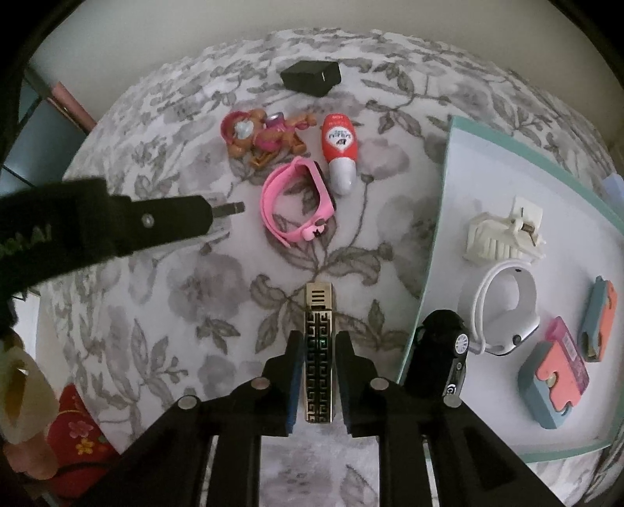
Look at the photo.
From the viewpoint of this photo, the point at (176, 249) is 183 millimetres away.
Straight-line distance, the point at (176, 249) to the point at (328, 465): 207 millimetres.
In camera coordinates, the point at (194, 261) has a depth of 176 millimetres.
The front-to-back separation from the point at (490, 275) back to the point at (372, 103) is 82 millimetres.
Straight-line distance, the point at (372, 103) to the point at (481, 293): 199 millimetres.
